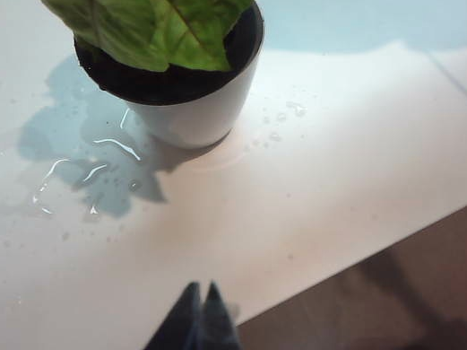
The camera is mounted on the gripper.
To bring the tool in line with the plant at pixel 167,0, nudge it left.
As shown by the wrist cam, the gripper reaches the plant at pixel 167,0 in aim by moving up.
